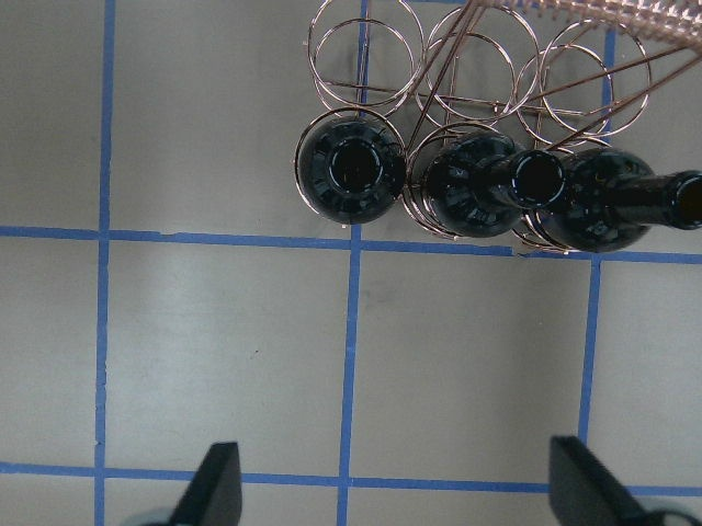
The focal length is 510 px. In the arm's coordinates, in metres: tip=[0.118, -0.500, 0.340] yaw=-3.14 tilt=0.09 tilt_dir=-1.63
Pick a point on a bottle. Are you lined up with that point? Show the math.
Bottle: pixel (612, 199)
Spot straight below the gripper: (365, 319)
Offset right in the picture: about 0.144 m
Offset up in the picture: about 0.094 m
Picture right, in the arm's axes = (cos(yaw), sin(yaw)) = (cos(-3.14), sin(-3.14)) = (-1.000, -0.002)
Picture up, in the arm's axes = (-sin(yaw), cos(yaw)) = (0.002, -1.000)
Move = offset right * picture right + offset up * picture up = 0.144 * (-1.000, -0.002) + 0.094 * (0.002, -1.000) = (-0.144, -0.094) m
Goal = tip + move = (0.118, -0.500) + (-0.144, -0.094) = (-0.026, -0.594) m
Length of the move = sqrt((-0.144)^2 + (-0.094)^2) = 0.172 m
Lined up (within 0.02 m)? 0.172 >= 0.02, so no
